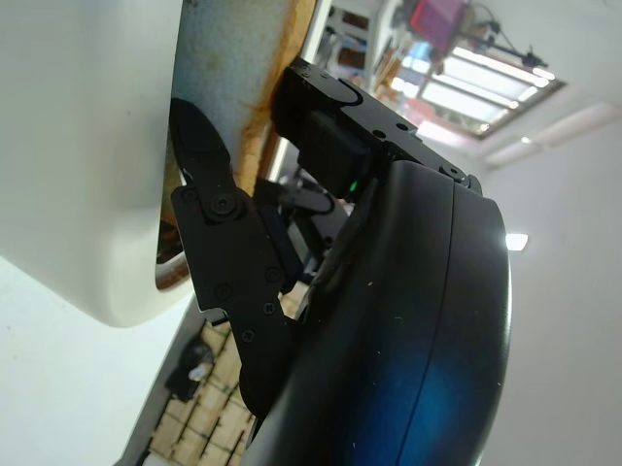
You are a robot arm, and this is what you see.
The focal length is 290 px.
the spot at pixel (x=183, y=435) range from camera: 2.9 m
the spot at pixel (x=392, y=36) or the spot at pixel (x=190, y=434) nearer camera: the spot at pixel (x=392, y=36)
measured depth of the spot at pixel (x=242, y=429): 2.7 m
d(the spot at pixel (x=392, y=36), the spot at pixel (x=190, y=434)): 3.6 m
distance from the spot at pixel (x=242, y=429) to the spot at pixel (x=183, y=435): 0.7 m
